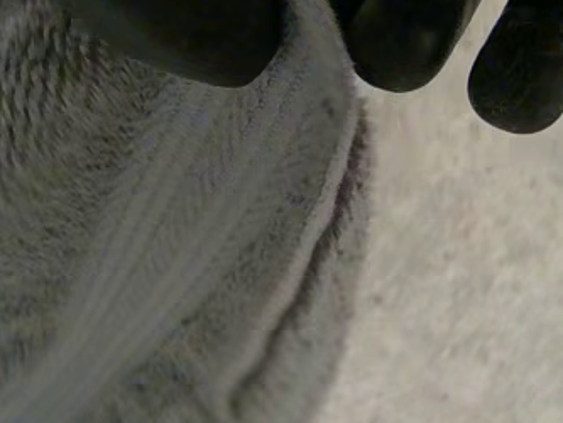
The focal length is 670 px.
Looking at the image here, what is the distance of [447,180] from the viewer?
0.617 meters

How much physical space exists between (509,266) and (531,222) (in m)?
0.044

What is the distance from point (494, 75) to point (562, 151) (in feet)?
1.691

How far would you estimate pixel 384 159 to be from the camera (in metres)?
0.641

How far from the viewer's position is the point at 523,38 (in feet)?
0.349

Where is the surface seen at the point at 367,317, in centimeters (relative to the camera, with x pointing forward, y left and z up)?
(64.8, -8.3, -9.9)

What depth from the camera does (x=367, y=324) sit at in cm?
64.8

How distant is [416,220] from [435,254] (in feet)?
0.116

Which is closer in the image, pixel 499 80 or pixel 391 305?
pixel 499 80

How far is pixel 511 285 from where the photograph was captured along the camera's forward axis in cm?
59.6

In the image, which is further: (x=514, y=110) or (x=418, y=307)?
(x=418, y=307)

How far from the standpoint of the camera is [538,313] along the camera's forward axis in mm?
587

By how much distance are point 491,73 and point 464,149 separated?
0.521m

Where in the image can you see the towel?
(31, 225)

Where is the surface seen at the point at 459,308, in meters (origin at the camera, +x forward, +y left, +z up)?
(0.614, -0.162, -0.088)

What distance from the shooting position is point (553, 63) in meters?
0.105

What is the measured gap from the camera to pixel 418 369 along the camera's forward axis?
630 mm
